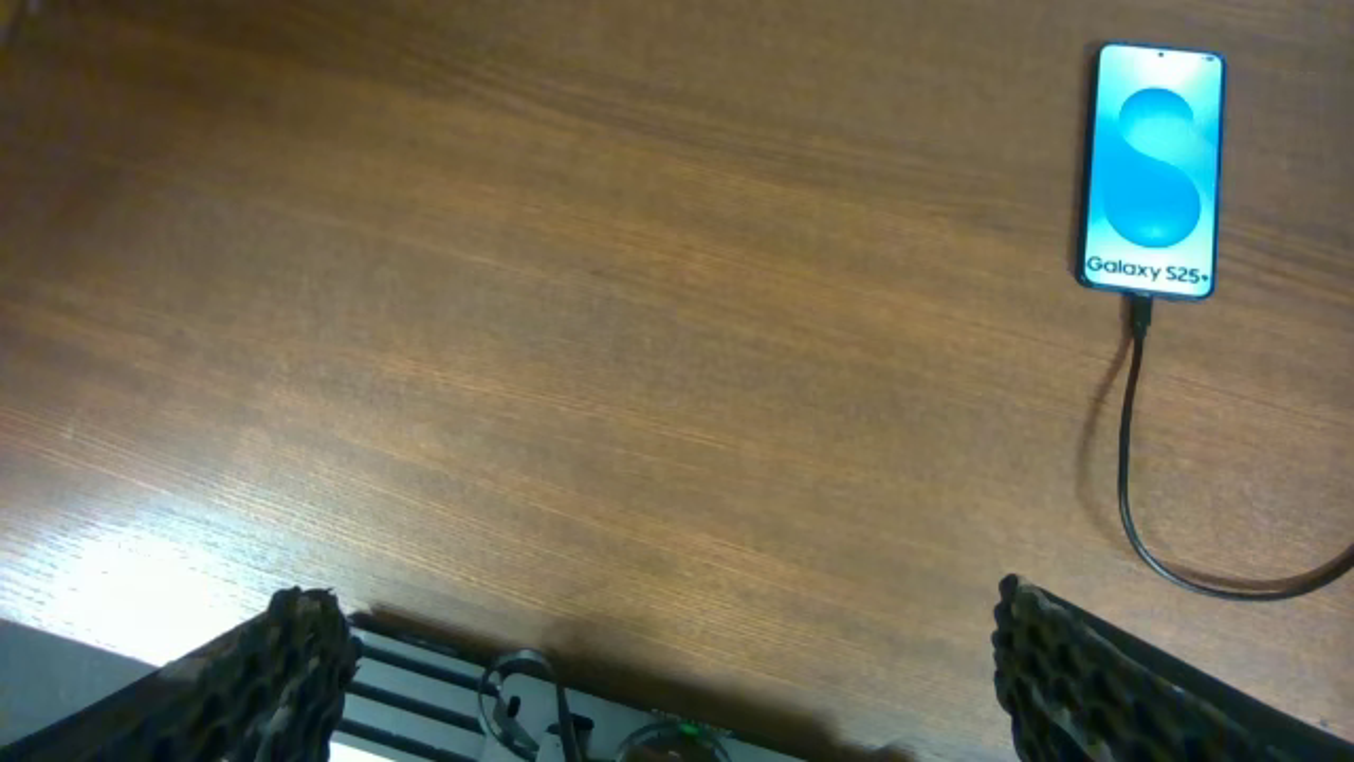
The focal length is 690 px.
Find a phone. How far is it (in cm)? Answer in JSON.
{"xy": [1154, 144], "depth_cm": 41.0}
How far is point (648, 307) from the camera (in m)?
0.415
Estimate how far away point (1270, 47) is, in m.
0.425
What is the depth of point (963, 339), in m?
0.406
